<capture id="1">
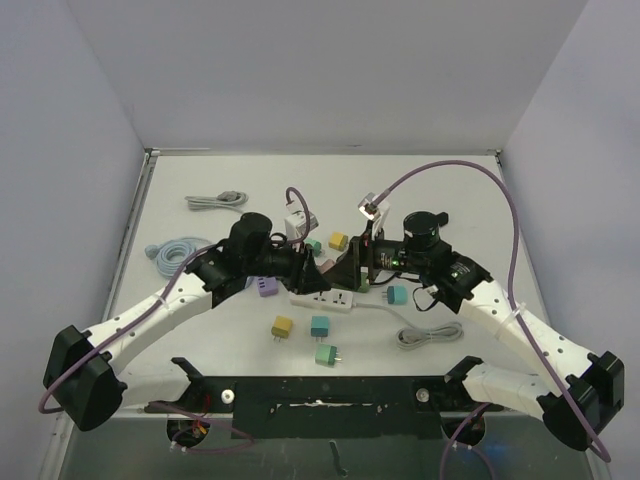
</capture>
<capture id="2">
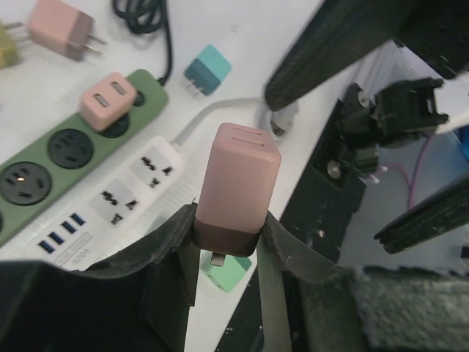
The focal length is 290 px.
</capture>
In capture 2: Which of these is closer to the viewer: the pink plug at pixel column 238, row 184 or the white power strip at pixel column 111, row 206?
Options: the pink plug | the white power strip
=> the pink plug
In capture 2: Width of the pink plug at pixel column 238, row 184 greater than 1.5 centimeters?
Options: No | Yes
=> Yes
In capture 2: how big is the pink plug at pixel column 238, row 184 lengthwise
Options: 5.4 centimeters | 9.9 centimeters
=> 5.4 centimeters
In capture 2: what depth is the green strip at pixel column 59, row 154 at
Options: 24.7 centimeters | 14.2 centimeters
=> 24.7 centimeters
